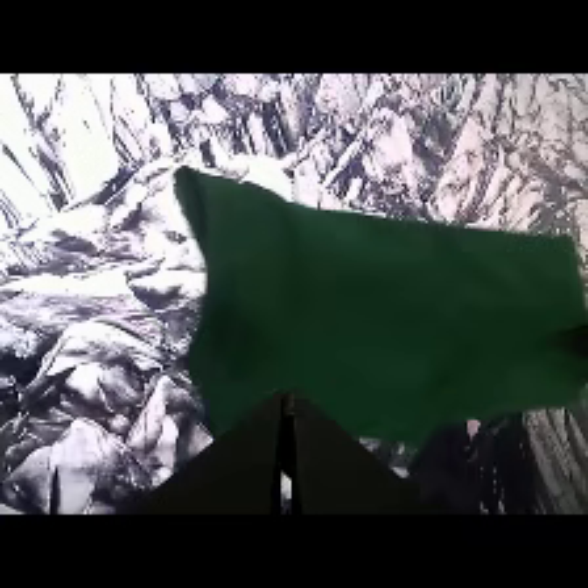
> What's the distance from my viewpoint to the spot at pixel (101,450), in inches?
16 in.
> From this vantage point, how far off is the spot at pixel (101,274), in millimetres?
418 mm.
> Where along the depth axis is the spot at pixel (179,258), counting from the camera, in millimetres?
445 mm.
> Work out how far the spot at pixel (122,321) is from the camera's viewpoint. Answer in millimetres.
422 mm.
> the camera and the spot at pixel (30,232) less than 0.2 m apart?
No.
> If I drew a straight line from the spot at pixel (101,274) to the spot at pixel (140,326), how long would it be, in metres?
0.04 m.
